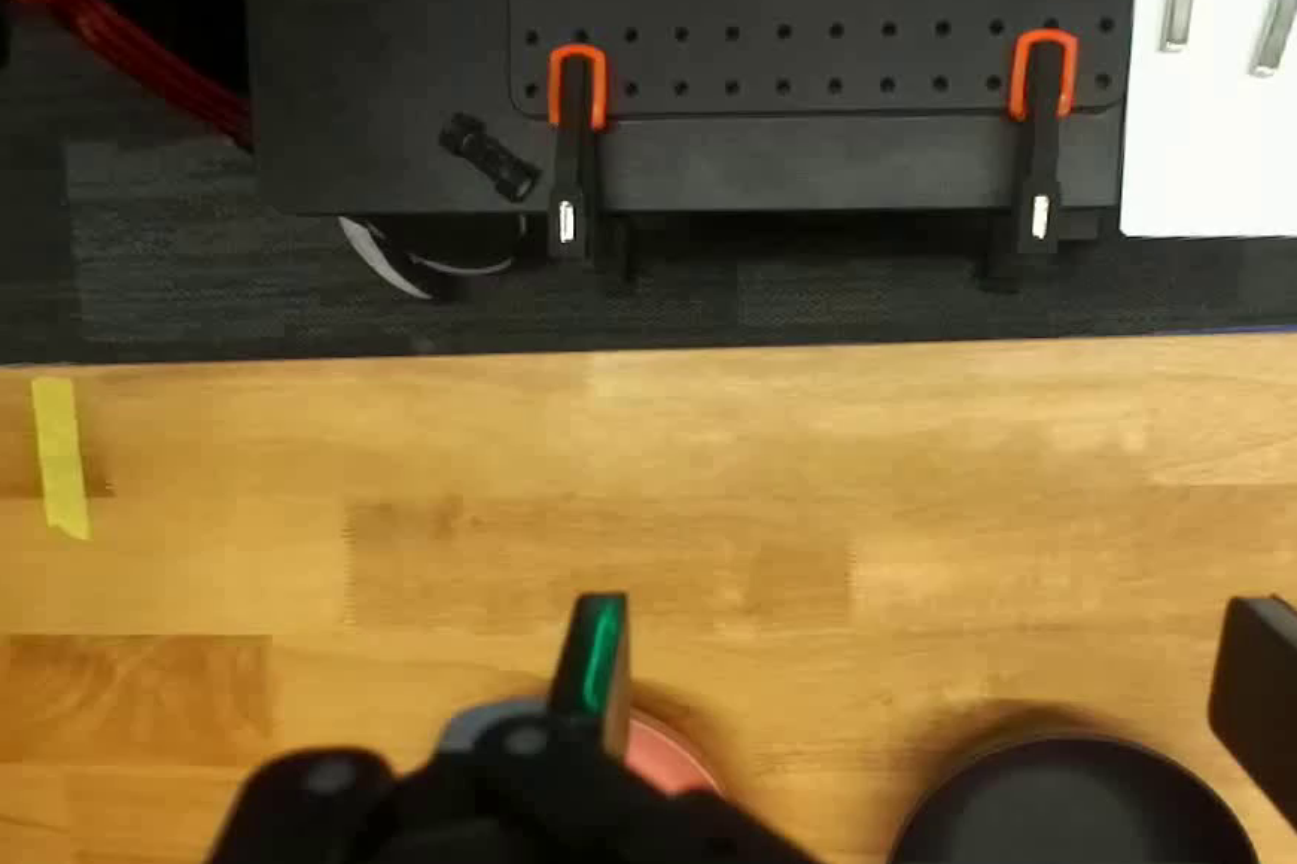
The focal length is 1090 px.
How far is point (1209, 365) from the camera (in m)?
0.522
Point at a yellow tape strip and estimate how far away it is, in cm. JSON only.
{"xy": [54, 398], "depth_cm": 60.8}
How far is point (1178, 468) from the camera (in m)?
0.533
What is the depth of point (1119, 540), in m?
0.543
